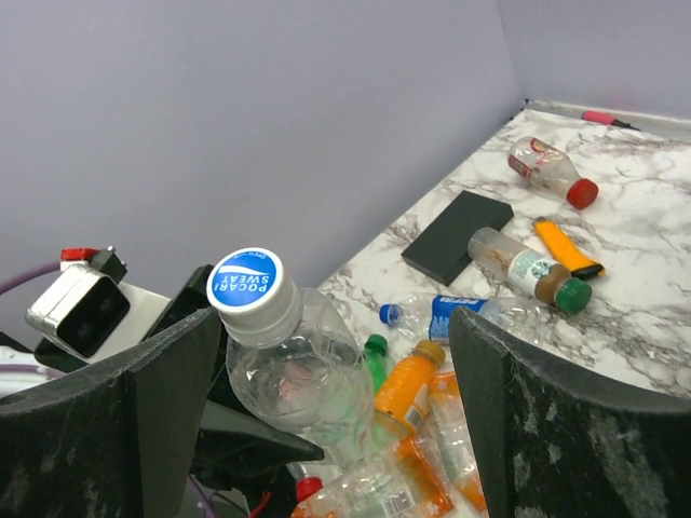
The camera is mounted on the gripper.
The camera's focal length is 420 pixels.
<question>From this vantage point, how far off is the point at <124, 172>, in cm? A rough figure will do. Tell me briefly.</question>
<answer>The camera is 60cm from the point at <124, 172>.</answer>
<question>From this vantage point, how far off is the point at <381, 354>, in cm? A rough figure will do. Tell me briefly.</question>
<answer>About 60cm.</answer>
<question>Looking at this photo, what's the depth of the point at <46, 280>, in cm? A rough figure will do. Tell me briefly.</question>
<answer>Approximately 61cm.</answer>
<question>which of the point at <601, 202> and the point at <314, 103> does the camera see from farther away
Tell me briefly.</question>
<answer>The point at <314, 103>, it's more distant.</answer>
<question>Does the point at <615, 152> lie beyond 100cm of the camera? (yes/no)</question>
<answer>No</answer>
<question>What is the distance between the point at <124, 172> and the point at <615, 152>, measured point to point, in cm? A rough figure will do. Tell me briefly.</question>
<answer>Approximately 73cm.</answer>
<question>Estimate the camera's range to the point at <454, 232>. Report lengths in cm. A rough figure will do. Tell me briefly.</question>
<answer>Depth: 67cm.</answer>
